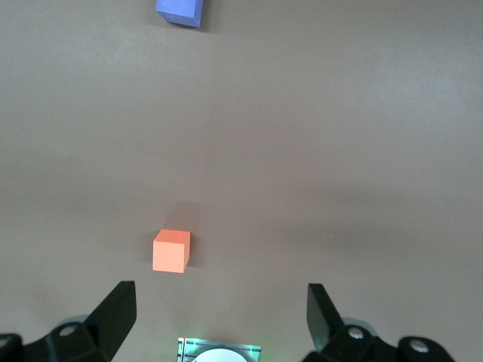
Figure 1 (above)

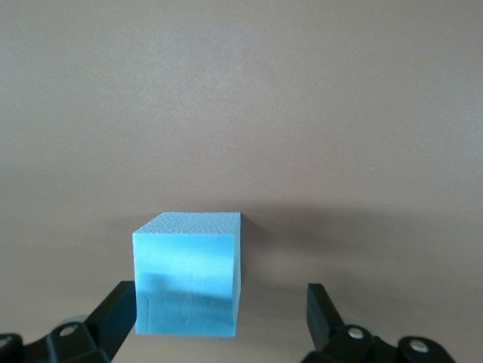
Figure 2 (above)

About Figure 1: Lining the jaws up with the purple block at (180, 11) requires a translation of 8.4 cm to the left and 28.9 cm up.
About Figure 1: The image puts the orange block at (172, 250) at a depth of 55.8 cm.
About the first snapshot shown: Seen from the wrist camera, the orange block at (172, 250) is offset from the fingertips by 12.1 cm to the left.
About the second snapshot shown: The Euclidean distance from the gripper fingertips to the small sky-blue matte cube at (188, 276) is 2.2 cm.
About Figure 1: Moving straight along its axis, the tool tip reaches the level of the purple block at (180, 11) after 32.2 cm.
